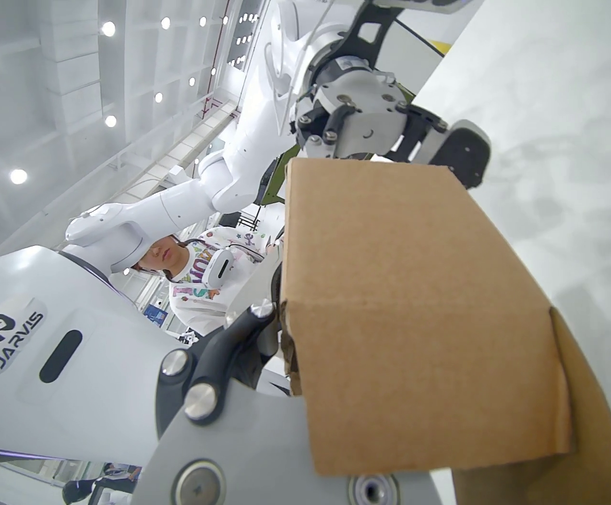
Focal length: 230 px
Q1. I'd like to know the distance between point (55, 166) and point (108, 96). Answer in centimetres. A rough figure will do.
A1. ~169 cm

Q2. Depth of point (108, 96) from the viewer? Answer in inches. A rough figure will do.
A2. Roughly 157 in.

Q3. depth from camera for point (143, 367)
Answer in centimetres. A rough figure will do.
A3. It's roughly 36 cm from the lens.

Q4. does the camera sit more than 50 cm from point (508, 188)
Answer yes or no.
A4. No.

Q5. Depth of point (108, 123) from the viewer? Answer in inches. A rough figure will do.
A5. It's roughly 163 in from the lens.

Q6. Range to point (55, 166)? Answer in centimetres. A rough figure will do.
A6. About 359 cm from the camera.

